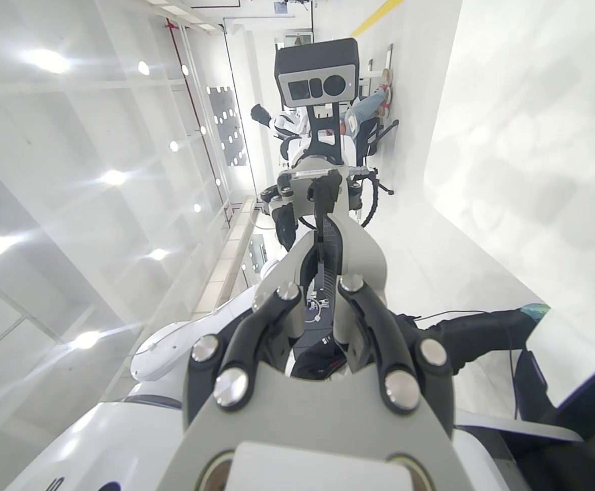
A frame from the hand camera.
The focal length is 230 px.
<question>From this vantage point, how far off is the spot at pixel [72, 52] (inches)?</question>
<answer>I'd say 138.1 inches.</answer>
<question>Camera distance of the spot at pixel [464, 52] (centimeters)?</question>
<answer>28.5 centimeters, roughly.</answer>
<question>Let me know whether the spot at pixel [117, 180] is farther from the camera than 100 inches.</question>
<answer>Yes.</answer>
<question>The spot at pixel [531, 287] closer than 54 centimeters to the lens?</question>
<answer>Yes.</answer>
